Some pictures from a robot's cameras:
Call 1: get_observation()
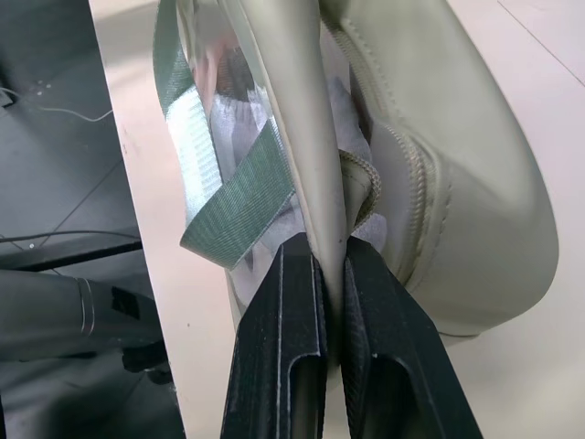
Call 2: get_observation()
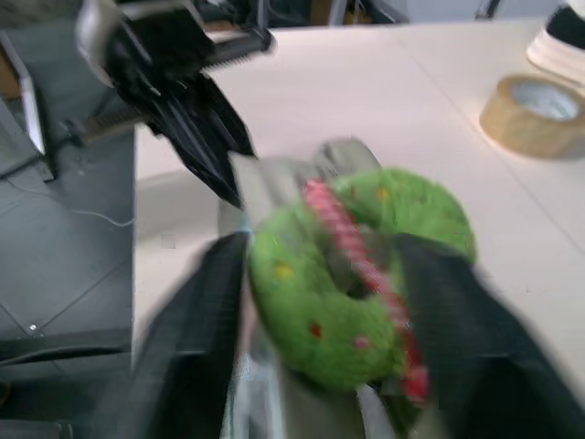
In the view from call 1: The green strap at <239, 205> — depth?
About 12.1 cm.

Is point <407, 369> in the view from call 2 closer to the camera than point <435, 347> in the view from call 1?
No.

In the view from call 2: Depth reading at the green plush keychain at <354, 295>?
About 9.0 cm.

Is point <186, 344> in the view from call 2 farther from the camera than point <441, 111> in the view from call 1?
No.

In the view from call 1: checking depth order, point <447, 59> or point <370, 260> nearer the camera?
Point <370, 260>.

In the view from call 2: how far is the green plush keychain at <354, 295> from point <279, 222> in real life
About 2.7 cm.

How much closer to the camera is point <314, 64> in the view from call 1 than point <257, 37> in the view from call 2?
12.2 cm.

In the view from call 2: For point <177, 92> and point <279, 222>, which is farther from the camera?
Point <177, 92>.

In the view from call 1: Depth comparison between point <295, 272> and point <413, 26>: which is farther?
Point <413, 26>.

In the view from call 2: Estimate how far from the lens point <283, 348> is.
About 9.0 cm.

